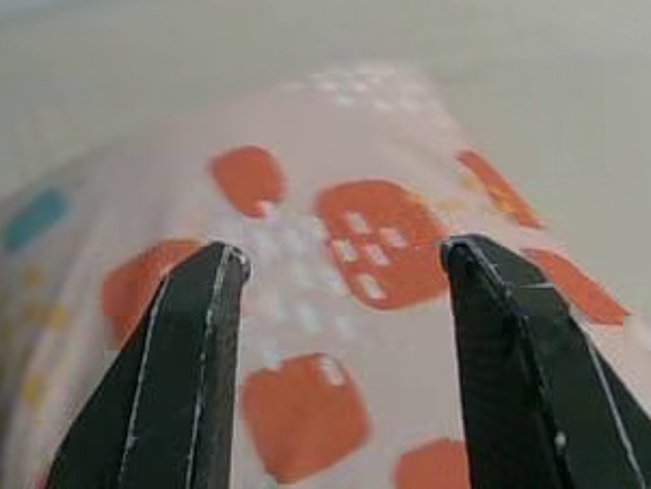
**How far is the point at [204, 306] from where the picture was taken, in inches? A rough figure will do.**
4 in

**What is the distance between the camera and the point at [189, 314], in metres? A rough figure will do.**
0.09 m

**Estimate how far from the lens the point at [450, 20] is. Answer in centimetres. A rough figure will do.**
81 cm

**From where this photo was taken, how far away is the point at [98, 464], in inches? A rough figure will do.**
3 in

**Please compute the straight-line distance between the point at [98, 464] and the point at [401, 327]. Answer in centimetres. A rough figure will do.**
35 cm

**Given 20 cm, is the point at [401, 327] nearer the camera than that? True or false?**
false

